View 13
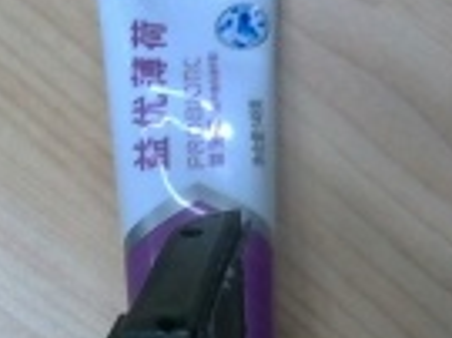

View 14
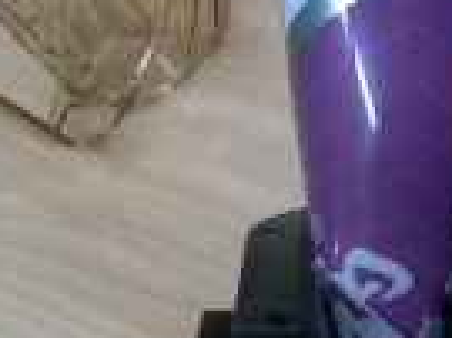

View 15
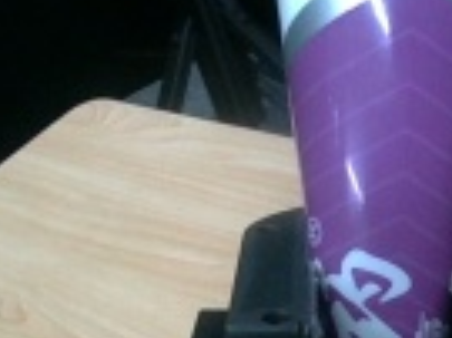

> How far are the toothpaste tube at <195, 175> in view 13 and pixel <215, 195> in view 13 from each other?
About 0.006 m, straight-line.
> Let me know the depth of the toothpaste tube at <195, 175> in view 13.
The camera is 0.164 m from the toothpaste tube at <195, 175> in view 13.
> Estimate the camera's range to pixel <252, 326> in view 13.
It's roughly 0.153 m from the lens.
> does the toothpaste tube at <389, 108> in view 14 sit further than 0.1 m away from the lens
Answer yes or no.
No
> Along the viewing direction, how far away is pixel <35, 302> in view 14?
The camera is 0.252 m from pixel <35, 302> in view 14.
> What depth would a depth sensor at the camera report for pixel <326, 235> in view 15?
It's 0.085 m away.
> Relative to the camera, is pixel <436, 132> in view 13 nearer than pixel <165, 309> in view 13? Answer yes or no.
No
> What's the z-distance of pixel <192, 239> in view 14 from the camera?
Roughly 0.242 m from the viewpoint.
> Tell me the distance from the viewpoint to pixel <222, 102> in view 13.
Close to 0.170 m.
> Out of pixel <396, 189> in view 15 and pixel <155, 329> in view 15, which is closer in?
Pixel <396, 189> in view 15, by the look of it.
